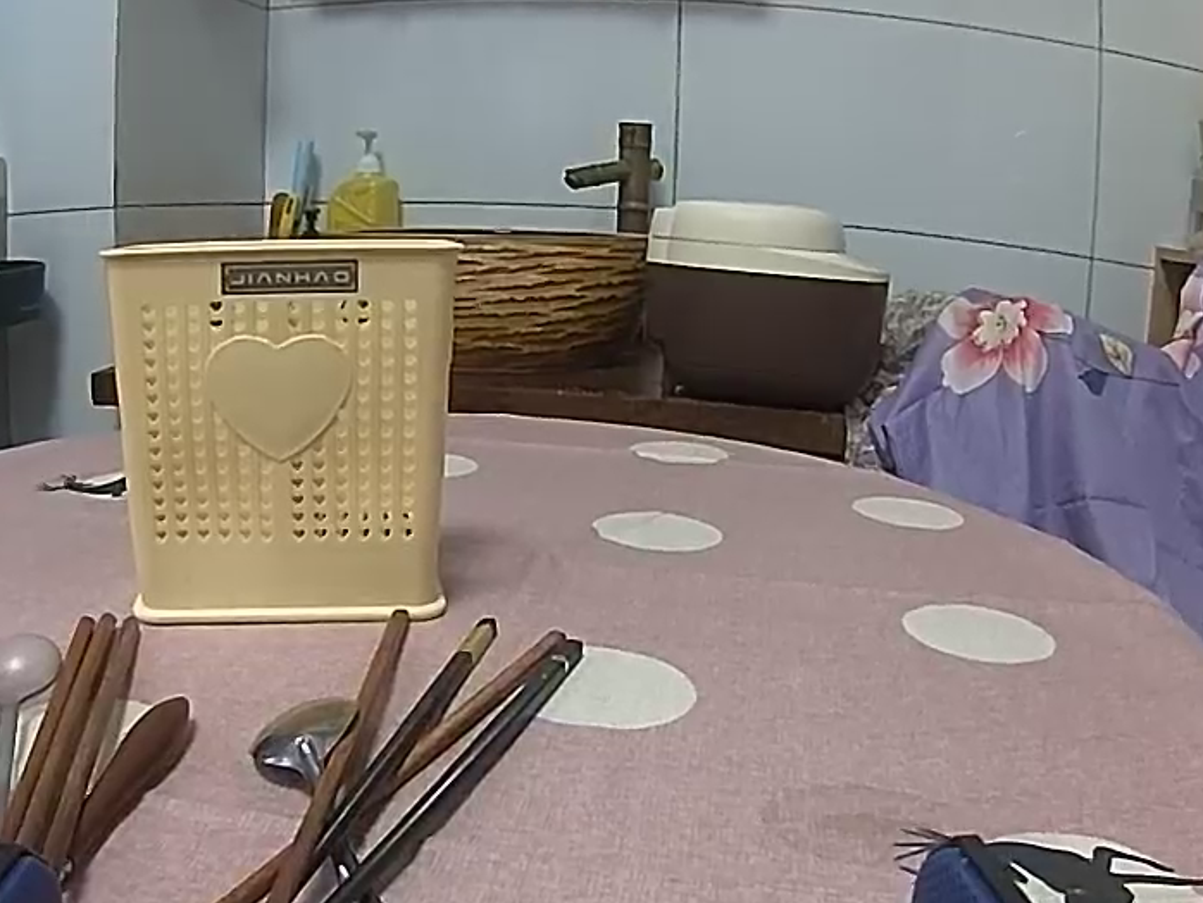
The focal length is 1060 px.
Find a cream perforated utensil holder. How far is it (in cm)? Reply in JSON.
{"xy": [276, 371], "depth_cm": 40.2}
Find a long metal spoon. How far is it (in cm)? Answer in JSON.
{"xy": [295, 745], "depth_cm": 31.4}
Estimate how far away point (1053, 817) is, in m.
0.29
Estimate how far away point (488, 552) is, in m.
0.53
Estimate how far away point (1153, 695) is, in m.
0.37
